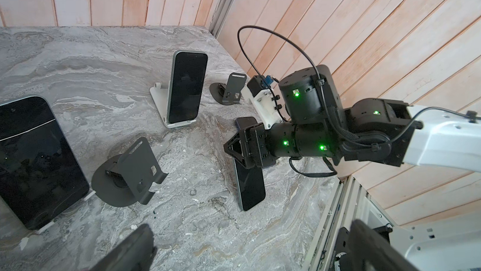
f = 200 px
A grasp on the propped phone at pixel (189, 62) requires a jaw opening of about 0.069m.
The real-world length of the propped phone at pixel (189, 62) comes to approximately 0.144m.
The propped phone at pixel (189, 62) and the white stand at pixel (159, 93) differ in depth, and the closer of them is the propped phone.
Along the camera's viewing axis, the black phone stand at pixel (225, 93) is 0.542m out.
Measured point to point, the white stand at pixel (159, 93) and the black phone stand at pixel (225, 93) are 0.162m apart.
